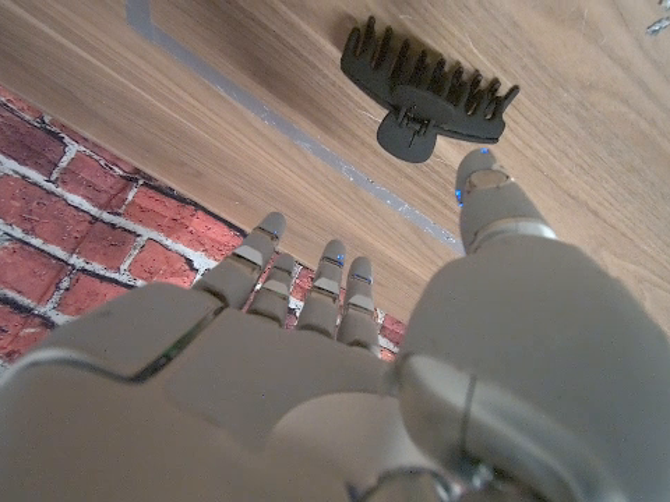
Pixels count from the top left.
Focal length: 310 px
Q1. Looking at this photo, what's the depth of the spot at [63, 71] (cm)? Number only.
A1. 34.8

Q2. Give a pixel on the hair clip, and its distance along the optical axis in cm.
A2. [427, 92], 17.6 cm

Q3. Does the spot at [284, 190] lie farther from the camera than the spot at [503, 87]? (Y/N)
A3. Y

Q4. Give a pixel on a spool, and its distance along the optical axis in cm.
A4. not visible

